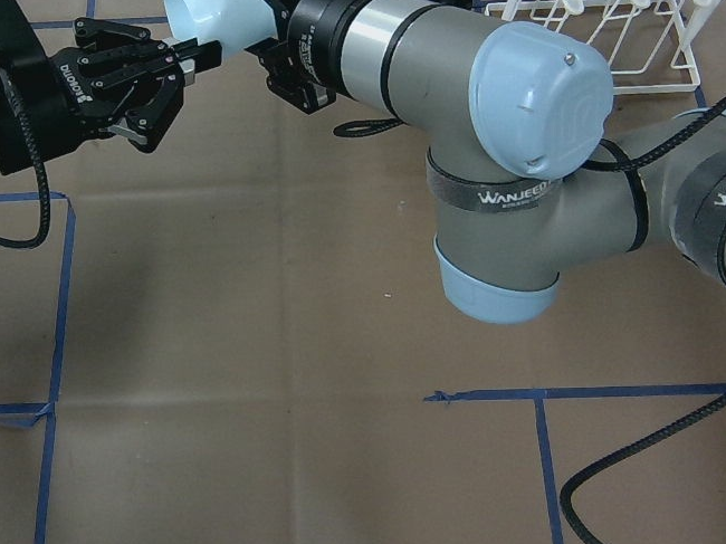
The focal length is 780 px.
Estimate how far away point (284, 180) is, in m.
0.890
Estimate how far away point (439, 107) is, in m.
0.435
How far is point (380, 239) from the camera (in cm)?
85.5
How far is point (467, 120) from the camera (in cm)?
41.9
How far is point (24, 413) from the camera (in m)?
0.795
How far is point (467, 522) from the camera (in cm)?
73.3
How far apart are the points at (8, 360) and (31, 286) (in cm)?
8.2
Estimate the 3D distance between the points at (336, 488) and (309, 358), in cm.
12.9
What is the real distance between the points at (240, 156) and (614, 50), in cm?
45.3
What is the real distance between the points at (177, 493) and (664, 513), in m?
0.457
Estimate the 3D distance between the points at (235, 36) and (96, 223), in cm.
35.2
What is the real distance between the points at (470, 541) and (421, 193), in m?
0.356
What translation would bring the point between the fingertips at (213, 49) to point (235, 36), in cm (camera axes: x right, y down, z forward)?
1.6, -1.1, 0.5
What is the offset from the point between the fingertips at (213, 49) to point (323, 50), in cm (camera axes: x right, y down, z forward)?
7.8, 1.9, -9.5
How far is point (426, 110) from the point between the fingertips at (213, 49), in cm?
21.7
